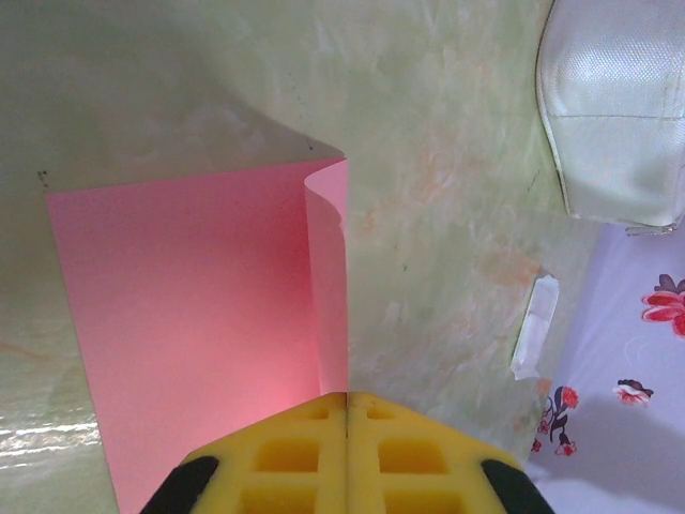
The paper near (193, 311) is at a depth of 4.8 inches.
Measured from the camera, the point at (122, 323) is 4.3 inches away.
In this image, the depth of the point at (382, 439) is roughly 2.8 inches.
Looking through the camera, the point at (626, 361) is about 24.0 inches away.
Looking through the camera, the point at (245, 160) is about 5.0 inches away.
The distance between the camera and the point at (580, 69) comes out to 10.5 inches.
